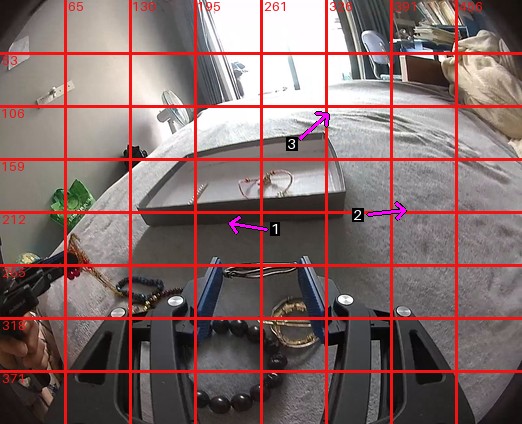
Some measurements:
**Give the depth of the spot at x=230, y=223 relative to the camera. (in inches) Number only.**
9.9

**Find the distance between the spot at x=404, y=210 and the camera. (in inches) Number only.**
7.6

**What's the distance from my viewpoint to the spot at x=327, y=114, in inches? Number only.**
20.1

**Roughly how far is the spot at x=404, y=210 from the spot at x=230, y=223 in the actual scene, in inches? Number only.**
8.6

